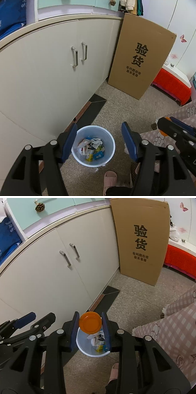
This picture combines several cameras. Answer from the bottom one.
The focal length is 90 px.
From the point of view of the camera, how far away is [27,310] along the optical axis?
1.125 ft

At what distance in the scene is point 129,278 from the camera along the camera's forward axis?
995 mm

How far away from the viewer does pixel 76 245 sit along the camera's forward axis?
43.5 centimetres

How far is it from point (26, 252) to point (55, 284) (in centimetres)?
22.2

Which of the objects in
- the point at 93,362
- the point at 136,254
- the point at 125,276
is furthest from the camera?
the point at 125,276

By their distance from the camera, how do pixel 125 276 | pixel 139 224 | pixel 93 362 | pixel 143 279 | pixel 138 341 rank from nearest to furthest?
pixel 138 341 < pixel 139 224 < pixel 93 362 < pixel 143 279 < pixel 125 276

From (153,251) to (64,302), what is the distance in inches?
30.20

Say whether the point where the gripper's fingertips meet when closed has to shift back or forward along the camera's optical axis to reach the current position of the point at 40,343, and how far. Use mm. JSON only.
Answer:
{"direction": "back", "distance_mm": 69}

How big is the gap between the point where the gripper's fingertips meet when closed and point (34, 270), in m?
0.335

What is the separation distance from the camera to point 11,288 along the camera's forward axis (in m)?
0.245

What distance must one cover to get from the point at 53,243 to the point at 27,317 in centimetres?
33.0

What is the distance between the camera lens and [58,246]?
1.158 feet

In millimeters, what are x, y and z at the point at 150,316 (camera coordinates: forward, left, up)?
(725, -474, -187)

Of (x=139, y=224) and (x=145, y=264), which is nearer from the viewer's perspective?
(x=139, y=224)

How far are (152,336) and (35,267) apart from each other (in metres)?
0.511

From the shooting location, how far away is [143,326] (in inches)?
14.44

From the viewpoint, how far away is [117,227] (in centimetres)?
59.2

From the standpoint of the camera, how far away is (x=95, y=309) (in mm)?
885

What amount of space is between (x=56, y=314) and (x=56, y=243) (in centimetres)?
40.1

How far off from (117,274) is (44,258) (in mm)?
870

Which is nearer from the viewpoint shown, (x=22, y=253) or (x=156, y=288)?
(x=22, y=253)

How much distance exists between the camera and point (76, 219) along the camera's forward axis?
1.130 feet

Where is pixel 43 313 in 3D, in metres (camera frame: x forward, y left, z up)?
(0.436, 0.290, -0.097)

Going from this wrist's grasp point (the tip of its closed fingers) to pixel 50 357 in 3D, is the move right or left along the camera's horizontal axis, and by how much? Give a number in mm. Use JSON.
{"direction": "left", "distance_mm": 22}

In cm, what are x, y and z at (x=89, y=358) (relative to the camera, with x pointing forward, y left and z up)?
(64.1, 6.0, -52.4)

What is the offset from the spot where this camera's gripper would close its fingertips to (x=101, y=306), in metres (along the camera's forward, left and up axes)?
(0.759, -0.045, -0.071)

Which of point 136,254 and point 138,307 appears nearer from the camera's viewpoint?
point 136,254
